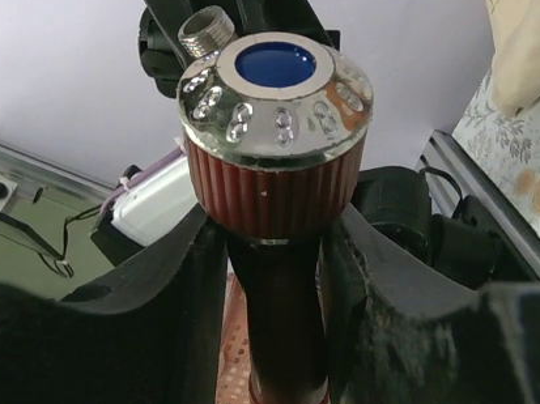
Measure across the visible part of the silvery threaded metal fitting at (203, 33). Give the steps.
True size ~ 1.9 cm
Edge pixels: (185, 47), (227, 16)
Apparent size = sqrt((227 - 185)**2 + (47 - 16)**2) = 52 px
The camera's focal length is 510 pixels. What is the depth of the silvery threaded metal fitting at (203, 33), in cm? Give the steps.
Distance from the camera = focal length * true size / apparent size = 510 * 1.9 / 52 = 18.6 cm
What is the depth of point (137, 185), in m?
0.492
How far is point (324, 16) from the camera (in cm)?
71.1
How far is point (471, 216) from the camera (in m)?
0.535
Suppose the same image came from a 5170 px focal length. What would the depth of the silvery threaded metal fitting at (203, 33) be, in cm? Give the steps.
Distance from the camera = focal length * true size / apparent size = 5170 * 1.9 / 52 = 188.9 cm
